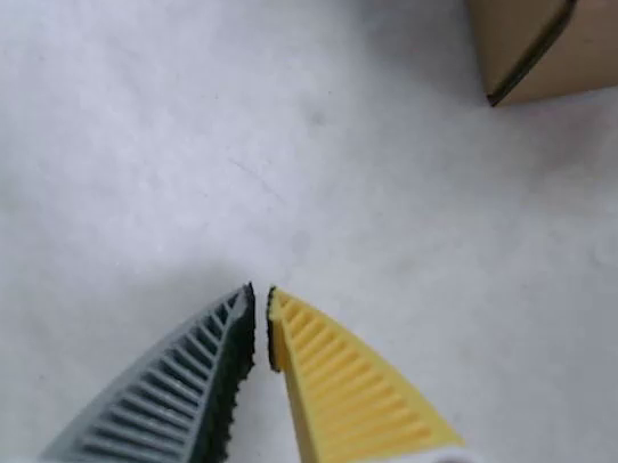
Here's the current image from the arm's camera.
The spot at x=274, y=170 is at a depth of 18.1 centimeters.
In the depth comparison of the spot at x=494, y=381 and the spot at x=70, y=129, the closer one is the spot at x=494, y=381.
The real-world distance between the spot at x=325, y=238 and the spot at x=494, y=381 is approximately 7.0 centimeters.
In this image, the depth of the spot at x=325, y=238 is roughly 17.6 centimeters.
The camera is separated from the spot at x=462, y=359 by 16.7 centimeters.
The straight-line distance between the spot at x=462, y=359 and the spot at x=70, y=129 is 16.2 centimeters.
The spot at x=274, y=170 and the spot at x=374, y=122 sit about 3.9 centimeters from each other.
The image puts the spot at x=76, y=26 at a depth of 19.5 centimeters.
